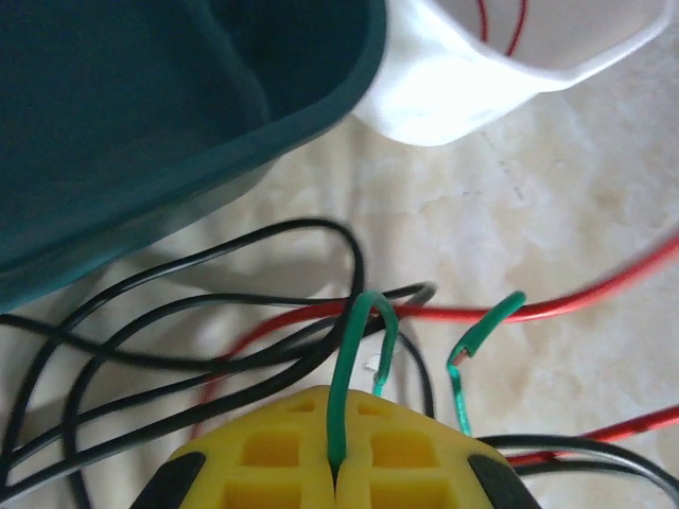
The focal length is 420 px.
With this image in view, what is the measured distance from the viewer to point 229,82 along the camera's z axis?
5.90 inches

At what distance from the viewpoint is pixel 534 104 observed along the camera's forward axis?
22.6 centimetres

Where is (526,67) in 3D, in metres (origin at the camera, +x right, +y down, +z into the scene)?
(0.056, -0.055, 0.119)

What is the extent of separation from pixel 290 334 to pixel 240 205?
47 mm

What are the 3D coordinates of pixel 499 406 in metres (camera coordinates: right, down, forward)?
(0.066, 0.059, 0.164)

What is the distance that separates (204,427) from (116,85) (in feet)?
0.367

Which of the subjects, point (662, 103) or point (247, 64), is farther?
point (662, 103)

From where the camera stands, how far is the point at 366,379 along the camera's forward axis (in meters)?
0.145

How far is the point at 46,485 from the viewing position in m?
0.103

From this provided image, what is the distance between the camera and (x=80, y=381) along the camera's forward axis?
0.111 meters

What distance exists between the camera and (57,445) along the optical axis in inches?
4.21

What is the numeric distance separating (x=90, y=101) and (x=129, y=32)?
3.1cm

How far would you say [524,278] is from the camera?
188 mm

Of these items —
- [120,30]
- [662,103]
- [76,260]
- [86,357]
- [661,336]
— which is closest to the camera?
[76,260]

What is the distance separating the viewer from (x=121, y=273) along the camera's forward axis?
124mm

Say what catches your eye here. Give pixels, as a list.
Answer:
- teal tray [318, 95]

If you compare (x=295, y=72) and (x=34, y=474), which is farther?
(x=295, y=72)
